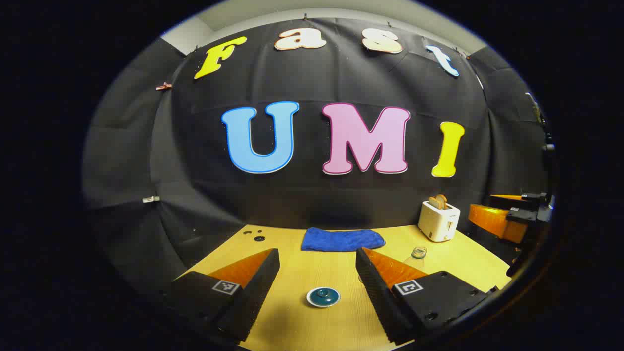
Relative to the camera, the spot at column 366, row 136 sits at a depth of 56.9 cm.
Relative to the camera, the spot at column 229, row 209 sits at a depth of 72.6 cm.
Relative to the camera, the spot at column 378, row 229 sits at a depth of 68.7 cm.
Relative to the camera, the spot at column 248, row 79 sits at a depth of 53.2 cm.
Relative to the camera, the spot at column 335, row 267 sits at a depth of 45.4 cm.
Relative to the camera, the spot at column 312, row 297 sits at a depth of 28.1 cm.
